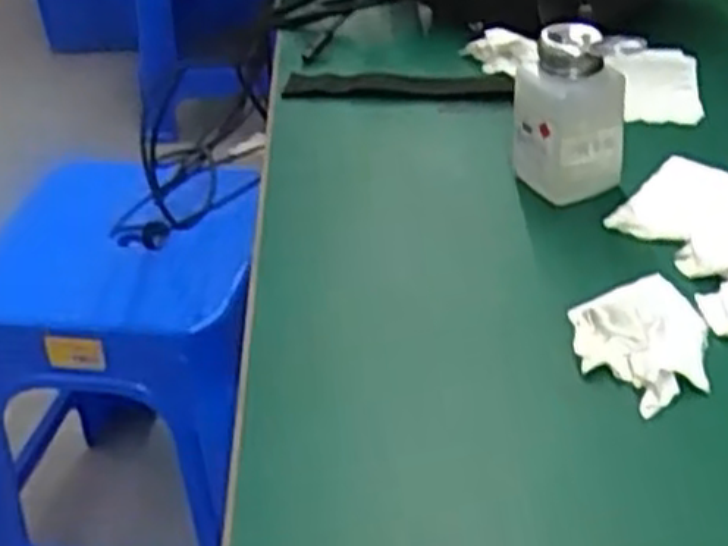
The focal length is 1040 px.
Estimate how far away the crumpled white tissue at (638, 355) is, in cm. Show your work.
Opposite edges: (606, 292), (660, 412)
Actual size ~ 6.6 cm
Size in the image = sqrt((660 - 606)**2 + (412 - 292)**2) = 132 px
Distance = focal length * actual size / size in the image = 1040 * 6.6 / 132 = 52.0 cm
